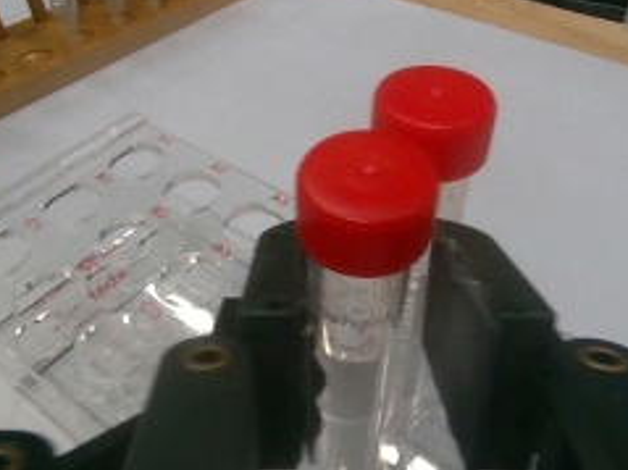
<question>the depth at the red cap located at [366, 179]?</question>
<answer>The depth of the red cap located at [366, 179] is 7 centimeters.</answer>
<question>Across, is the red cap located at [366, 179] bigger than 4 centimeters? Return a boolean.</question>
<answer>false</answer>
